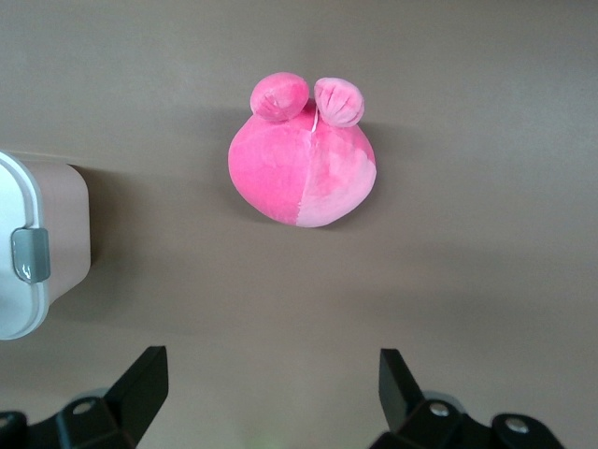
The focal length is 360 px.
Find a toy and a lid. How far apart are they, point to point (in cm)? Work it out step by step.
Toy: pixel (302, 163), depth ≈ 39.0 cm
Lid: pixel (23, 236), depth ≈ 41.2 cm
Difference in the image plane ≈ 33.0 cm
Depth difference = 41.2 − 39.0 = 2.2 cm
Straight-line distance = √(difference in the image plane² + depth difference²) = √(33.0² + 2.2²) = 33.1 cm
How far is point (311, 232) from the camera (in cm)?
55.3
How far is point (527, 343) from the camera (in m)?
0.570
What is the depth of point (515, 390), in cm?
58.7
